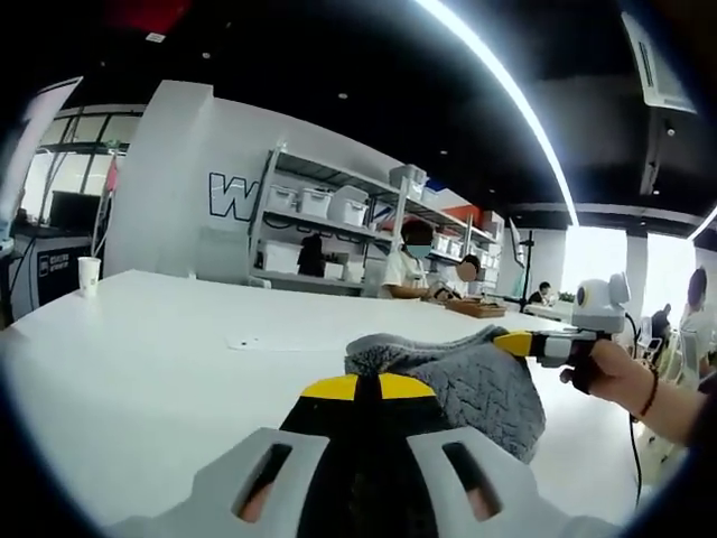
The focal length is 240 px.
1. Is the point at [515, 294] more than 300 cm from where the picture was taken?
nope
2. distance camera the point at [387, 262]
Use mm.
1752
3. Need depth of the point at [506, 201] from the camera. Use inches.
167.8
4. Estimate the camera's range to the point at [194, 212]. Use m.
1.978
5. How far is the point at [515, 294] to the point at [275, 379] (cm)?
215.2
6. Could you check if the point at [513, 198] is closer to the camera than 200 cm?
nope
